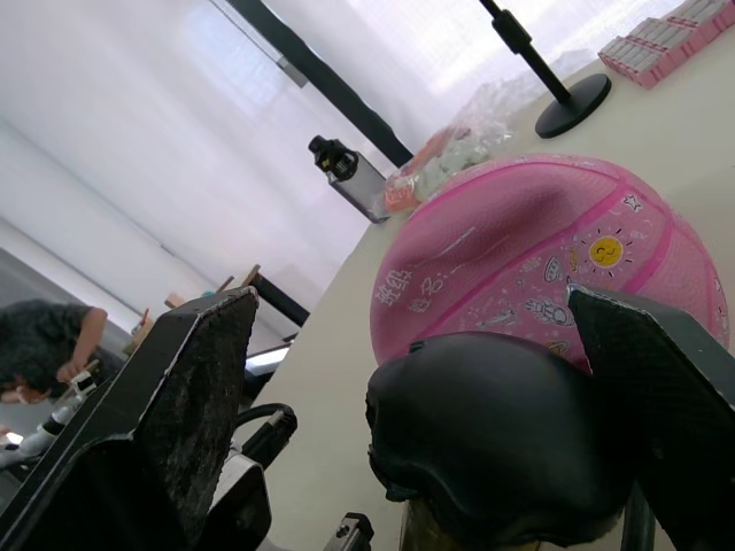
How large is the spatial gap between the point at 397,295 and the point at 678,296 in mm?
148

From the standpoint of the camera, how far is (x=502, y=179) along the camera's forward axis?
0.206m

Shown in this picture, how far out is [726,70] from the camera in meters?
0.377

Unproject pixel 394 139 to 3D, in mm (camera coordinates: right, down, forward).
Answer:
(64, -304, 1025)

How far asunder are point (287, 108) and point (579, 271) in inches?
42.15

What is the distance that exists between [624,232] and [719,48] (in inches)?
14.91

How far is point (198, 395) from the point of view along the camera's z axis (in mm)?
70

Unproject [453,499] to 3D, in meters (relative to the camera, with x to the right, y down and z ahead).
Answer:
(0.013, 0.035, 0.067)

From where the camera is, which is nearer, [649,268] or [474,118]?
[649,268]

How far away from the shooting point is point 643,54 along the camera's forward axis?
0.479m

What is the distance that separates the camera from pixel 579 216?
182 millimetres

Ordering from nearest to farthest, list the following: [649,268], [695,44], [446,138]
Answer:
[649,268] → [695,44] → [446,138]

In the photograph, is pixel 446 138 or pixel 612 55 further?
pixel 446 138

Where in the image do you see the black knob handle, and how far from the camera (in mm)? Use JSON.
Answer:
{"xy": [495, 449], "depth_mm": 68}

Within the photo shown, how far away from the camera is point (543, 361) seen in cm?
8.2

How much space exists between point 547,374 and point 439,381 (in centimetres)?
1.9

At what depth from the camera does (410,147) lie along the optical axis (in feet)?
3.375

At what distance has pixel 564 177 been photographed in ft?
0.610
